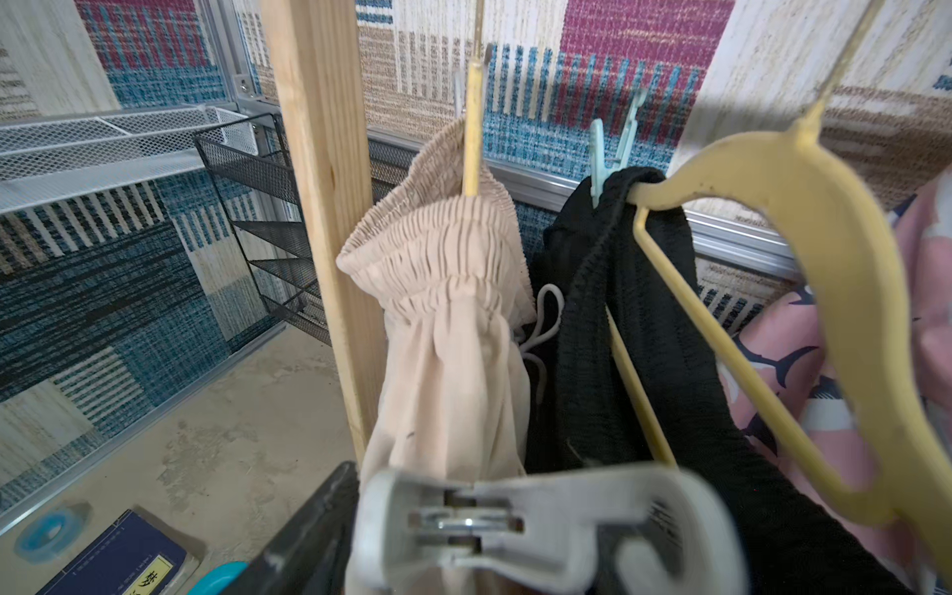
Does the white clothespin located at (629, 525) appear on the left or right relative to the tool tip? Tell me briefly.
Right.
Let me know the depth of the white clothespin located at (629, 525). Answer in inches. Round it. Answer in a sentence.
Its depth is about 3 inches.
